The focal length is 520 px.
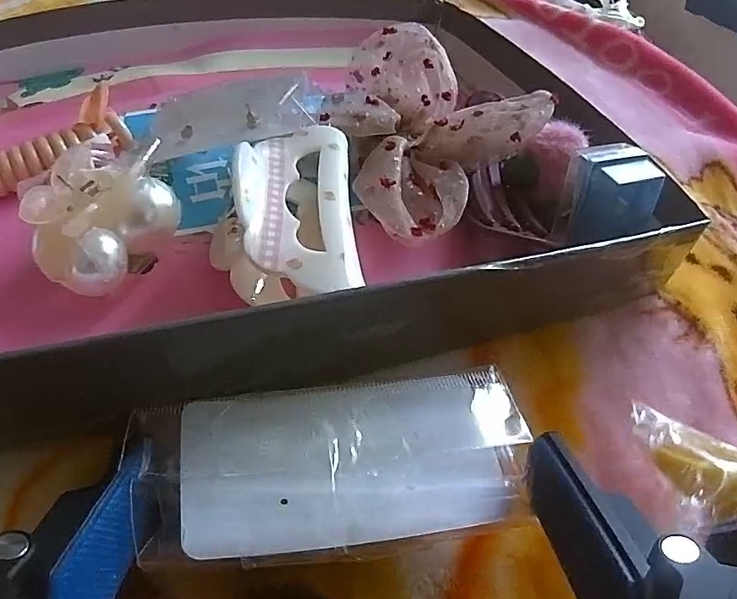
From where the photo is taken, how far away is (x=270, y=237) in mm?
135

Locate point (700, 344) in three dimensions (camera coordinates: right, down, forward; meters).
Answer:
(0.135, 0.018, 0.180)

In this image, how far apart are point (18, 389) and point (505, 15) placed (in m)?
0.498

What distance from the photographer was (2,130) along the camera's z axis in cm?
18.9

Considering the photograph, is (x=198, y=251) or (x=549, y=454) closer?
(x=549, y=454)

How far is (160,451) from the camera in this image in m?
0.099

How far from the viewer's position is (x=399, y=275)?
0.549ft

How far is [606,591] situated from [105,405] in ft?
0.353

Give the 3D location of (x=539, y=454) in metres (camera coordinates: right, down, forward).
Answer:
(0.037, 0.033, 0.104)

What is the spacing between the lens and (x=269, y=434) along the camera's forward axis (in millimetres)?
106

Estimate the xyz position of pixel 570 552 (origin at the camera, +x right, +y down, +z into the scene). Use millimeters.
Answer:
(37, 46, 83)

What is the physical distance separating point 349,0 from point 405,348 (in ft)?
0.783

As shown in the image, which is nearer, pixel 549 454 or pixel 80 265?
pixel 549 454

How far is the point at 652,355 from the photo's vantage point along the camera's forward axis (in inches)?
6.77

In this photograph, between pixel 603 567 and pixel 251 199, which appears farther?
pixel 251 199

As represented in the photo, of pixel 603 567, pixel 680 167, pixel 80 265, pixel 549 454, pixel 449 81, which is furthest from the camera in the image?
pixel 680 167

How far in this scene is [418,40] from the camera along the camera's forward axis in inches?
7.89

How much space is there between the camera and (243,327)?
0.342ft

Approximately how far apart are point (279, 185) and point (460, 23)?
21.4 cm

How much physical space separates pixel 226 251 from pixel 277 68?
156 mm

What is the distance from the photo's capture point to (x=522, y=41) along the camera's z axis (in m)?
0.389

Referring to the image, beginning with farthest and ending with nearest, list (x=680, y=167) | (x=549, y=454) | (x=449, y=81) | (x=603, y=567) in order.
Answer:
(x=680, y=167) → (x=449, y=81) → (x=549, y=454) → (x=603, y=567)

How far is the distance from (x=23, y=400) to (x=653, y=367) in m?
0.193
